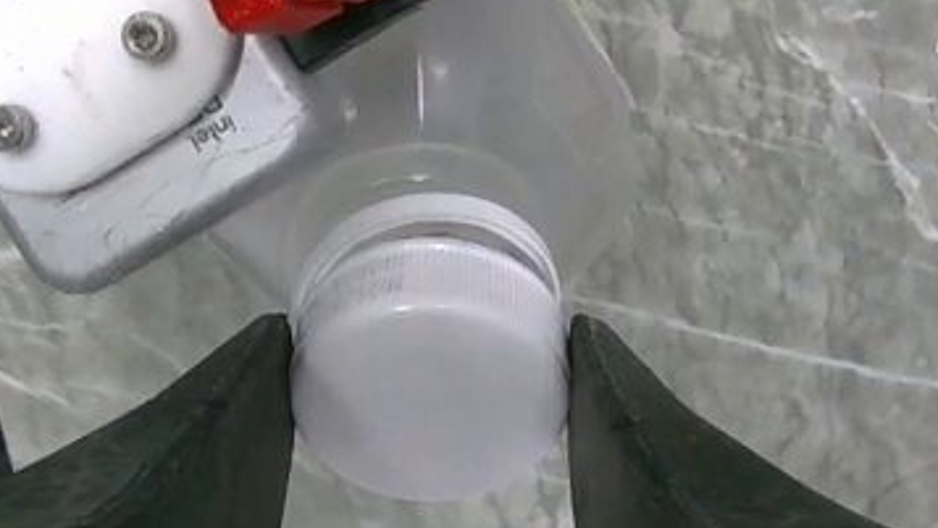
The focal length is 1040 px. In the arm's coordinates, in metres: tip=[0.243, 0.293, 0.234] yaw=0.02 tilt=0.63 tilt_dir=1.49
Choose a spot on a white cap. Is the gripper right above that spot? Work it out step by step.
White cap: at (426, 350)
Going straight down, the gripper lands at: (426, 342)
Offset right in the image ≈ 0.000 m
Offset up in the image ≈ 0.003 m
Image right, in the arm's axes = (cos(yaw), sin(yaw)) = (cos(0.02), sin(0.02)) = (1.000, 0.020)
Image up, in the arm's axes = (-sin(yaw), cos(yaw)) = (-0.020, 1.000)
Move = offset right × image right + offset up × image up = 0.000 × (1.000, 0.020) + 0.003 × (-0.020, 1.000) = (0.000, 0.003) m
Target = tip + move = (0.243, 0.293) + (0.000, 0.003) = (0.243, 0.296) m
Length of the move = √(0.000² + 0.003²) = 0.003 m
Lined up (within 0.02 m)? 0.003 < 0.02, so yes
